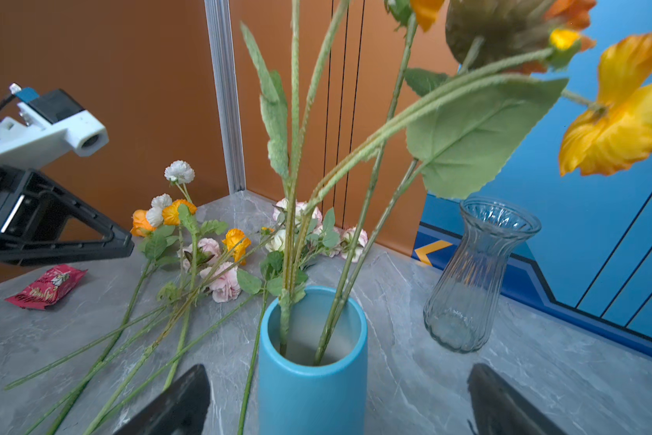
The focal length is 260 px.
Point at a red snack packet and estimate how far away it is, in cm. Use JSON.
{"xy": [46, 286], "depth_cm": 43.8}
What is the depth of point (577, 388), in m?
0.387
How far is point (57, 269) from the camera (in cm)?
47.4
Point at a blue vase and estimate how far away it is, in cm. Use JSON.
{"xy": [313, 389], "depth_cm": 14.9}
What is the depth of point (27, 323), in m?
0.400
